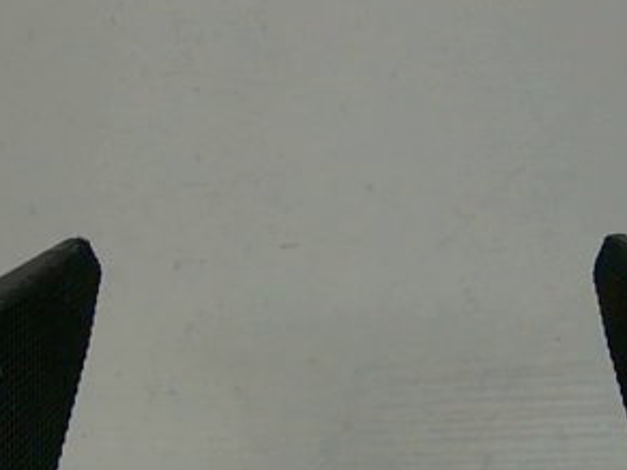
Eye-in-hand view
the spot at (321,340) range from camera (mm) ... 430
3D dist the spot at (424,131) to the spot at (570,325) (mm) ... 130
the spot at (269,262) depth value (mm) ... 453
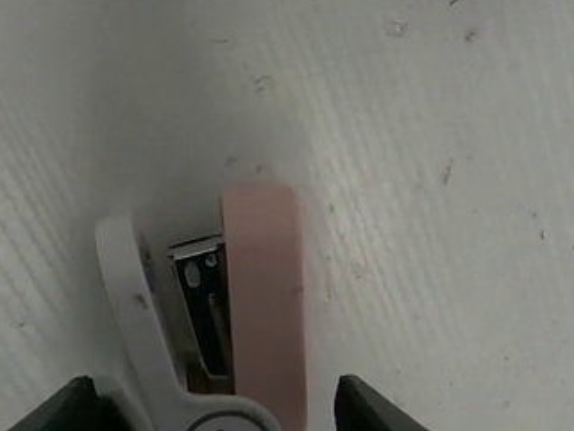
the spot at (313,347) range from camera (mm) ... 171
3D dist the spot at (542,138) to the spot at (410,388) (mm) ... 67
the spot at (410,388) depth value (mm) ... 177
